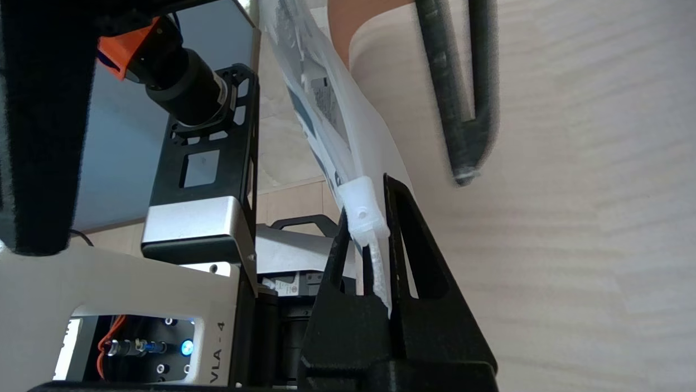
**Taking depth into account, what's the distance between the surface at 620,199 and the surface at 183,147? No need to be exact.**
53 centimeters.

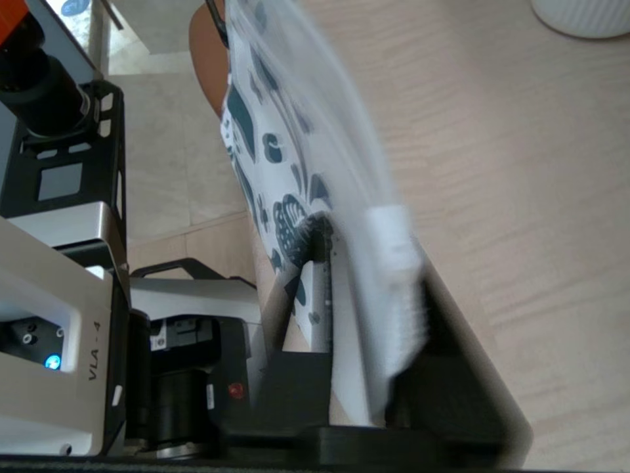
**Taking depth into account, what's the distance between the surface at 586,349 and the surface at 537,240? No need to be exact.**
7 centimeters.

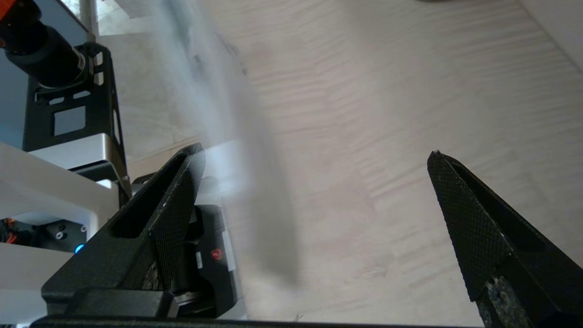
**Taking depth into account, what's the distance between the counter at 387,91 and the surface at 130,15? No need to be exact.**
181 centimeters.

